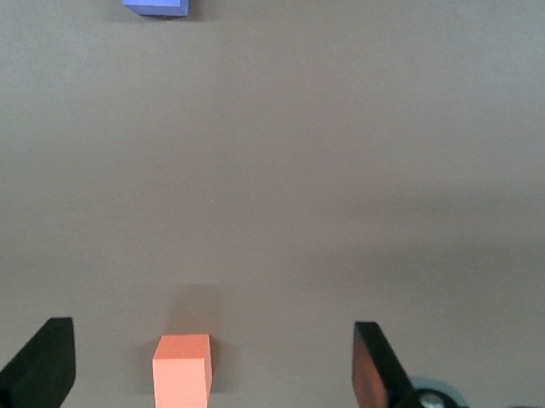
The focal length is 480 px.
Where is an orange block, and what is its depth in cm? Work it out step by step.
Pixel: (181, 357)
Endpoints: (154, 372), (211, 371)
Apparent span = sqrt((211 - 154)^2 + (372 - 371)^2) = 57 px
Real span ≈ 6.6 cm
Distance = focal length * real span / apparent span = 480 * 6.6 / 57 = 55.6 cm
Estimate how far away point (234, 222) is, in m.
0.572
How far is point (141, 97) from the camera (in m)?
0.551
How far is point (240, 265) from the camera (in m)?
0.579
